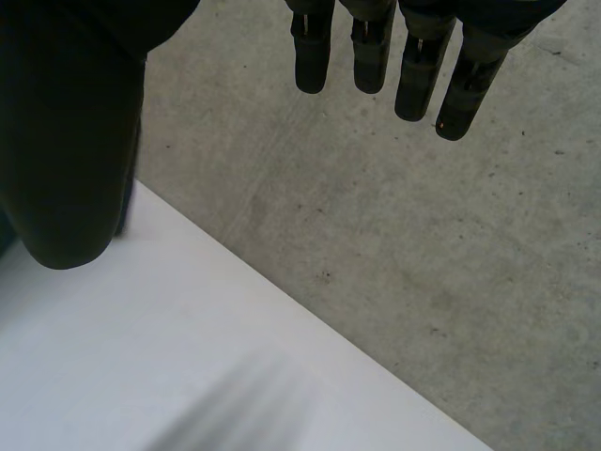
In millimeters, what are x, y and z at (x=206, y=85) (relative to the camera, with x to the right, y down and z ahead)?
(-181, -273, 732)

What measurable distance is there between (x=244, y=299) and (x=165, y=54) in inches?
20.92

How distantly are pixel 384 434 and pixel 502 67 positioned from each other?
560mm

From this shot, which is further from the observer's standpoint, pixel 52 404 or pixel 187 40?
pixel 187 40

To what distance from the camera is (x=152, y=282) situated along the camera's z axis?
486 mm

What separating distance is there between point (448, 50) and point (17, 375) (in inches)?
26.65

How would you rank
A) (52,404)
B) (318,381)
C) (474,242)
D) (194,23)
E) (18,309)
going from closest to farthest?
(52,404) → (18,309) → (318,381) → (474,242) → (194,23)

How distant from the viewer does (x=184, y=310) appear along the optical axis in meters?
0.469

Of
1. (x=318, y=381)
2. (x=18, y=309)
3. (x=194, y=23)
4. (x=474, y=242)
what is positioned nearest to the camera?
(x=18, y=309)

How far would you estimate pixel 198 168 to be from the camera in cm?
75.0

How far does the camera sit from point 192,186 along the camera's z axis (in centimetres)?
75.6

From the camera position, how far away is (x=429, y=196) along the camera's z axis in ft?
2.008

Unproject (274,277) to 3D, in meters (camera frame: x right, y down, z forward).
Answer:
(-0.043, 0.105, 0.710)

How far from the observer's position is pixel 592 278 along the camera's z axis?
54.6 centimetres

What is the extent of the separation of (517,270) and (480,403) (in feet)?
0.757

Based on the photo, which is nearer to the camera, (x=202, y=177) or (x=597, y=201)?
(x=597, y=201)

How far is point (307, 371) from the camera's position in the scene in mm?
503

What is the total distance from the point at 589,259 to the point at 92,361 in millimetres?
659

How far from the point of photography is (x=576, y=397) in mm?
562

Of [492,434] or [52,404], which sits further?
[492,434]

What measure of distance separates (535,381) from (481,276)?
0.601 feet

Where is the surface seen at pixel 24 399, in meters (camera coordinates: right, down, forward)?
(-0.200, 0.130, 0.269)

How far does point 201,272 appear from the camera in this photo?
0.583 metres
